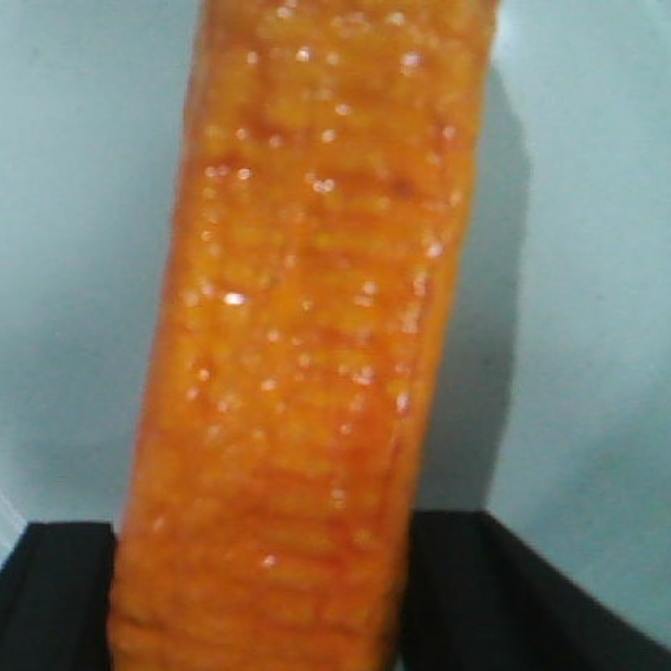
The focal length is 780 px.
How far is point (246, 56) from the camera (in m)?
0.093
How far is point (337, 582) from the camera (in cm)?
9.5
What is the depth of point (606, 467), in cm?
13.2
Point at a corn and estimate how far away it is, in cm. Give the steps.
Position in the image: (331, 131)
Opposite edges: (153, 355), (431, 397)
Apparent size = sqrt((431 - 153)^2 + (397 - 355)^2) = 281 px
Actual size: about 3.5 cm
Depth = focal length * actual size / apparent size = 780 * 3.5 / 281 = 9.7 cm
